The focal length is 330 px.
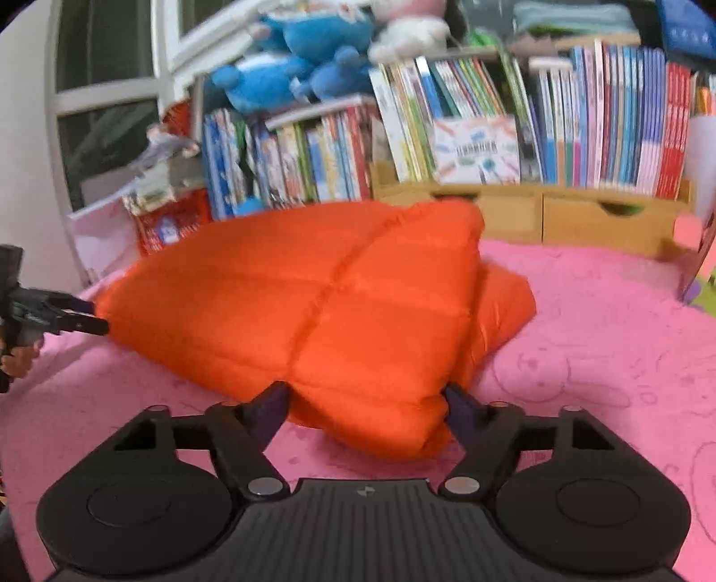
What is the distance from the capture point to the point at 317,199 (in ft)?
1.951

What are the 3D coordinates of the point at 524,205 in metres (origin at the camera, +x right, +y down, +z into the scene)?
(0.211, -0.141, 0.396)

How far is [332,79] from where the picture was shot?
0.458 meters

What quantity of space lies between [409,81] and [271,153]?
28.1cm

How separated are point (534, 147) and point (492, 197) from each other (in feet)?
0.342

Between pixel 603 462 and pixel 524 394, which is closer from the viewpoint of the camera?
pixel 603 462

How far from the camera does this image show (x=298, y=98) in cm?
50.5

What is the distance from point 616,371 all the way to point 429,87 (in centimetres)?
46.9

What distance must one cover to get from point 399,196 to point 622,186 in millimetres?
338

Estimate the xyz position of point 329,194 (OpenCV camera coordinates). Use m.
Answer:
(-0.065, -0.210, 0.575)

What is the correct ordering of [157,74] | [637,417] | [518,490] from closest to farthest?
1. [518,490]
2. [637,417]
3. [157,74]

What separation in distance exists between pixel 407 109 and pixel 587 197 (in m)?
0.305

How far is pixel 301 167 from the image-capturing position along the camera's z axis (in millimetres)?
558

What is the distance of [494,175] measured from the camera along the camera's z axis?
399 mm

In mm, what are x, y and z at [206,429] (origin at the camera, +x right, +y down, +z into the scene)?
(-43, 32, 79)

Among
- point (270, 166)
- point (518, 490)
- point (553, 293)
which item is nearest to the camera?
point (518, 490)

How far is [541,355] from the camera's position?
222 millimetres

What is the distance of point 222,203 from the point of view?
0.614 m

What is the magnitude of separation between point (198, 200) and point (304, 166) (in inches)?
9.70

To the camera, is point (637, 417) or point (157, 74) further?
point (157, 74)

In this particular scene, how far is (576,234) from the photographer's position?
0.372 metres

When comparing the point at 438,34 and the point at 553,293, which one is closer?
the point at 553,293

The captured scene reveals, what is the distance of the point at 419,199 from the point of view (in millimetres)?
461
